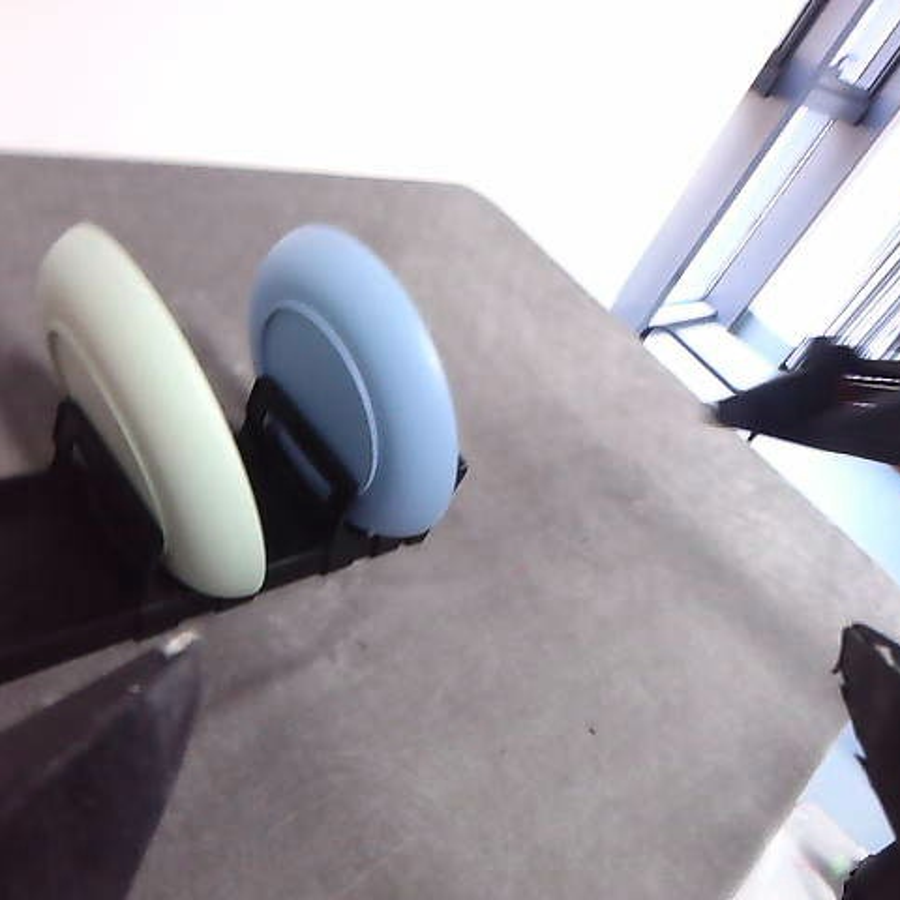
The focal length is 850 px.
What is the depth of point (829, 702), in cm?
72.5
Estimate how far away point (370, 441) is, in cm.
47.2
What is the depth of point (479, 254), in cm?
103.8
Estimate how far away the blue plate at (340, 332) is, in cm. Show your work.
Actual size ≈ 18.4 cm
Opposite edges: (278, 242), (442, 513)
Apparent size = sqrt((442 - 278)^2 + (513 - 242)^2) = 317 px
Depth = focal length * actual size / apparent size = 850 * 18.4 / 317 = 49.3 cm
